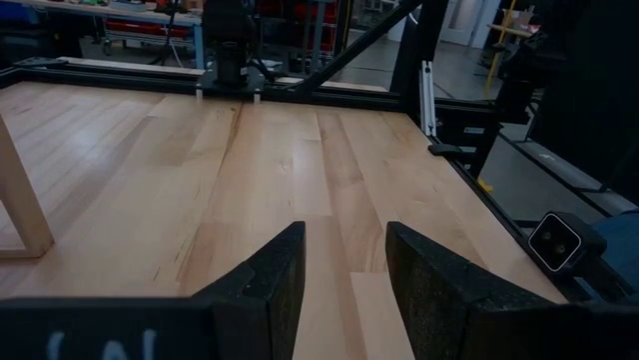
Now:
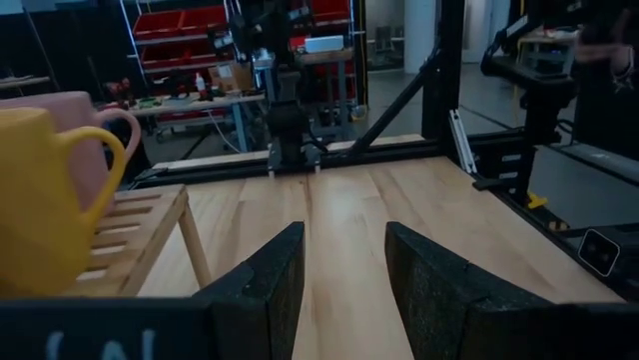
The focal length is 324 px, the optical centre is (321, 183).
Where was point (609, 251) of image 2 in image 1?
[566, 242]
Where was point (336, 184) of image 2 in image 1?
[274, 119]
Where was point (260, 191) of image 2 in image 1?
[178, 109]
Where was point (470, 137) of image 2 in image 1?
[437, 99]
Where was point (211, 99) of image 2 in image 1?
[170, 13]
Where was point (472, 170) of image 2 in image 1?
[431, 133]
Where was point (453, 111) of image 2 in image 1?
[426, 63]
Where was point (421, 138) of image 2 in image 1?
[385, 90]
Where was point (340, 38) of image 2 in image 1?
out of view
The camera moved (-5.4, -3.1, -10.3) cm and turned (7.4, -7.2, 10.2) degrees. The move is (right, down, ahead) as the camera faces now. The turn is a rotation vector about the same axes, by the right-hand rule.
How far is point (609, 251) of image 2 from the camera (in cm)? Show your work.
Match in image 1: (566, 242)
Lens distortion: small
Corrected for the turn = (566, 242) rotated by (-7.4, 7.2, -10.2) degrees = (657, 241)
Shift in x = 657 - 609 = 48 px
Pixels from centre = 657 - 321 = 336 px
Depth = (focal length · move right - pixels from centre · move ahead) / shift = (324 · (-5.4) - 336 · (-10.3)) / 48 = (-1749.6 - (-3460.8)) / 48 = 1711.2 / 48 = 35.6 cm
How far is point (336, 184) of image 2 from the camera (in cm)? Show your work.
Match in image 1: (274, 119)
Lens distortion: small
Corrected for the turn = (274, 119) rotated by (-7.4, 7.2, -10.2) degrees = (309, 167)
Shift in x = 309 - 336 = -27 px
Pixels from centre = 309 - 321 = -12 px
Depth = (focal length · move right - pixels from centre · move ahead) / shift = (324 · (-5.4) - (-12) · (-10.3)) / (-27) = (-1749.6 - 123.6) / (-27) = -1873.2 / (-27) = 69.4 cm
